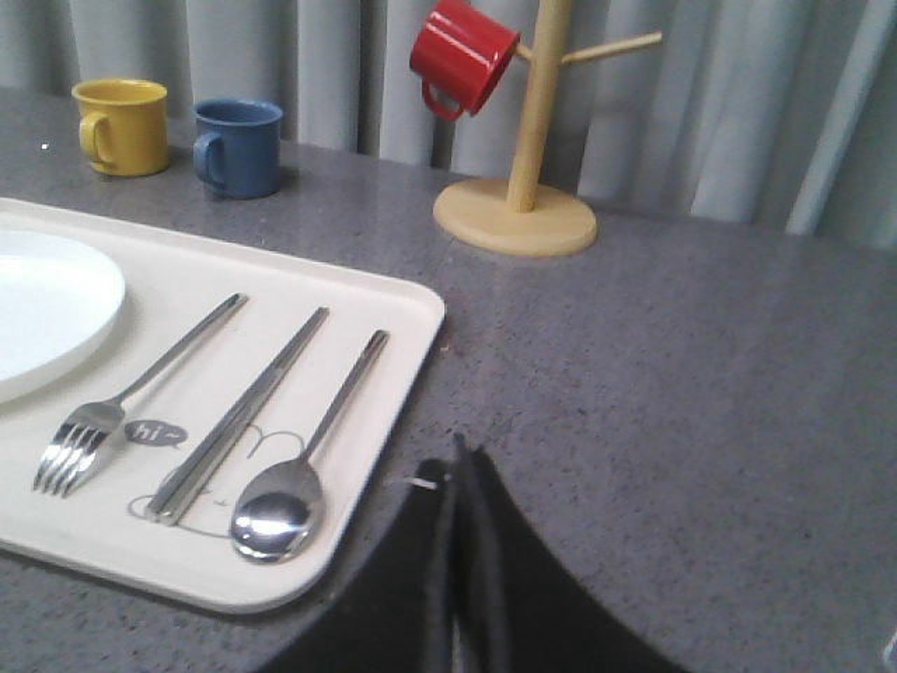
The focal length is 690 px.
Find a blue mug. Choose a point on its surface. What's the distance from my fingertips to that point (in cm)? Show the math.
Where the fingertips would meet: at (462, 509), depth ≈ 11.7 cm
Blue mug: at (238, 143), depth ≈ 57.6 cm
Forward = object depth − fingertip depth = 57.6 − 11.7 = 45.9 cm
Right of the fingertips ≈ -17.4 cm
Down from the fingertips ≈ -17.9 cm
Straight-line distance = √(forward² + right² + down²) = √(45.9² + (-17.4)² + (-17.9)²) = 52.2 cm
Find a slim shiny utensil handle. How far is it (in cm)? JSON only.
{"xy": [182, 487], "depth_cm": 31.2}
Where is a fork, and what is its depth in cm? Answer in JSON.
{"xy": [70, 454], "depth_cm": 31.8}
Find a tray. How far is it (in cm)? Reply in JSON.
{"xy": [94, 532], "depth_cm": 29.3}
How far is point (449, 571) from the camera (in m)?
0.083
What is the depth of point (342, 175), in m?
0.676
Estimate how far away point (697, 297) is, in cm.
53.7
